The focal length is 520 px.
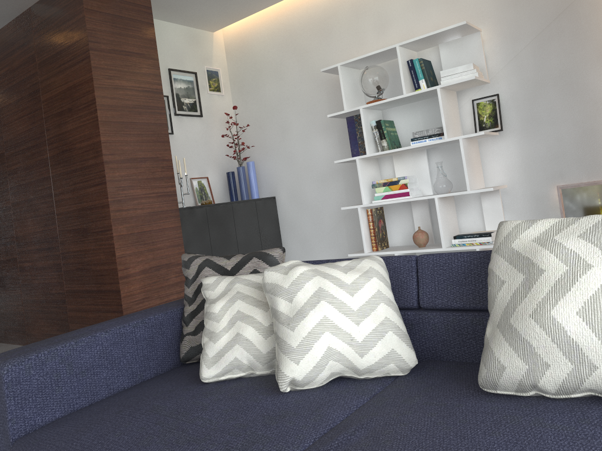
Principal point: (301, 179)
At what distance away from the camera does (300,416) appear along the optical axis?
4.16 ft

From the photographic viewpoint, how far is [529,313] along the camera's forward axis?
1.17 m

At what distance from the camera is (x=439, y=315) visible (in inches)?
60.7

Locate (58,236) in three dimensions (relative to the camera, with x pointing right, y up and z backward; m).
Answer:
(-1.76, -0.42, -3.78)

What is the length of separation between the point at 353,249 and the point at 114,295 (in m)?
1.88

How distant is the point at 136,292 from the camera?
11.2ft

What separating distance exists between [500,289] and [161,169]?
288cm

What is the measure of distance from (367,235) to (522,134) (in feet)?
4.21

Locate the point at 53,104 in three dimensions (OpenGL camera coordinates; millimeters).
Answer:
(-1770, 537, -3717)

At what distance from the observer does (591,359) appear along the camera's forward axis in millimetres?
1060

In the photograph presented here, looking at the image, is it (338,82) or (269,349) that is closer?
(269,349)

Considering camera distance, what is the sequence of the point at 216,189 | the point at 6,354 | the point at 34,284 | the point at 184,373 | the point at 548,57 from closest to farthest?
the point at 6,354 < the point at 184,373 < the point at 548,57 < the point at 34,284 < the point at 216,189

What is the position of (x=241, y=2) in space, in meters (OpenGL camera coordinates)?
(-0.49, 1.48, -4.34)

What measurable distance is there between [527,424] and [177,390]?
3.16 ft

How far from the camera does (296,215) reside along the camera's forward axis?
462 cm

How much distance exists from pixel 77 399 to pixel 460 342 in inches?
45.9

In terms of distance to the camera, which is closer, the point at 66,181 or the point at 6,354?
the point at 6,354

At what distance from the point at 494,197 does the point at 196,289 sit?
235 cm

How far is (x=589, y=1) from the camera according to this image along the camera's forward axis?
10.3 ft

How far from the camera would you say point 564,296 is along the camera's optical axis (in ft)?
3.72

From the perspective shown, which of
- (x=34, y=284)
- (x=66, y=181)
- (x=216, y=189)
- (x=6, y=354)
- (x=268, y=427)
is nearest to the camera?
(x=268, y=427)

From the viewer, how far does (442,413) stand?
115 centimetres

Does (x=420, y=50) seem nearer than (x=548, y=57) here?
No
